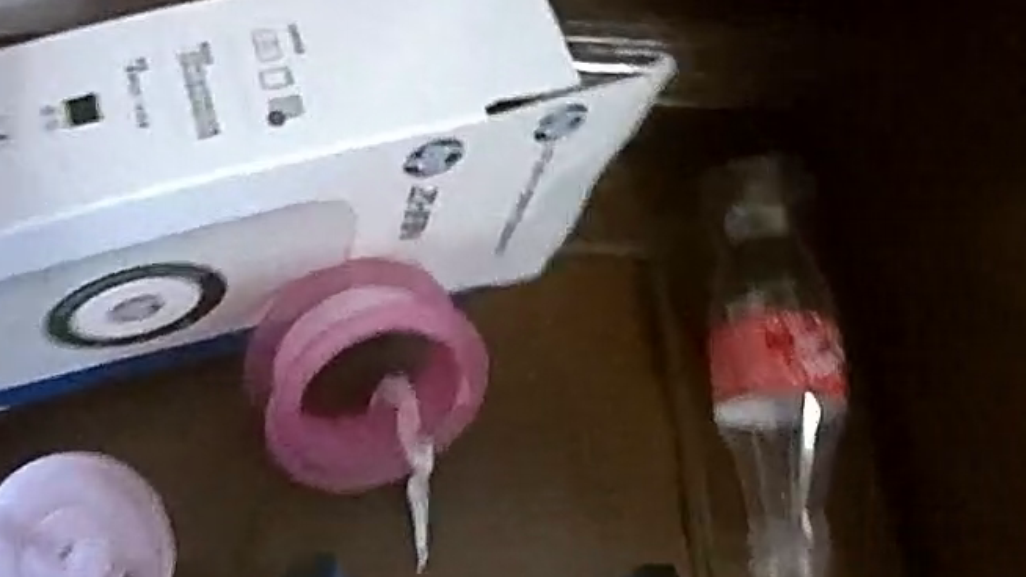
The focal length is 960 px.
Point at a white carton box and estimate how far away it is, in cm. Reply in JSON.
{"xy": [141, 193], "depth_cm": 14.1}
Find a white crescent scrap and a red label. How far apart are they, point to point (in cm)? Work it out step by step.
White crescent scrap: pixel (63, 557), depth ≈ 18.8 cm
Red label: pixel (777, 366), depth ≈ 21.0 cm
Offset in the image plane ≈ 16.2 cm
Depth offset = 21.0 - 18.8 = 2.2 cm
Straight-line distance = √(offset in the image plane² + depth offset²) = √(16.2² + 2.2²) = 16.3 cm
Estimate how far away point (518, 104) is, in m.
0.159
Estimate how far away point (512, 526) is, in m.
0.216
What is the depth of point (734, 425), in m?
0.220
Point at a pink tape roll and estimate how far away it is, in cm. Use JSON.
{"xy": [369, 381], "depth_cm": 20.2}
